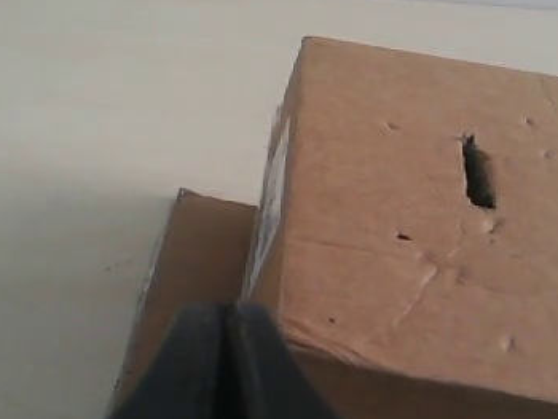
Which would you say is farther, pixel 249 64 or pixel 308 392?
pixel 249 64

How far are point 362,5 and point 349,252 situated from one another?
45.2 centimetres

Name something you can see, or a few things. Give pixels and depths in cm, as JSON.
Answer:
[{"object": "box", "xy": [464, 284], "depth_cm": 24.5}]

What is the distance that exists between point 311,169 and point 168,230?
0.140m

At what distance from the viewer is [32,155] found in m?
0.433

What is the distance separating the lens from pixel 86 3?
1.928ft

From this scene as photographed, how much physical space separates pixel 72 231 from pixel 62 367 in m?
0.085

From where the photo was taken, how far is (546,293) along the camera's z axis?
248mm

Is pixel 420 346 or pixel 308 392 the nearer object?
pixel 308 392

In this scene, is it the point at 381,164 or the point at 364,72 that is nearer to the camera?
the point at 381,164

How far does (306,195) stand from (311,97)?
2.53 inches

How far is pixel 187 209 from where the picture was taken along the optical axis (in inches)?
16.27

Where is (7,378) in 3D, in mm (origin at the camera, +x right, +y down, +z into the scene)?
(-111, 69, 319)

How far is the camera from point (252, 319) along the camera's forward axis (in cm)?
11.0

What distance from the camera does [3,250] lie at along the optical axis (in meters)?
0.373

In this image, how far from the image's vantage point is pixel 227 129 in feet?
1.582

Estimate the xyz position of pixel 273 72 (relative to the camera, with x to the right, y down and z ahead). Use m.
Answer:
(-0.004, -0.096, 0.547)

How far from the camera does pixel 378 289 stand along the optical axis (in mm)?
237
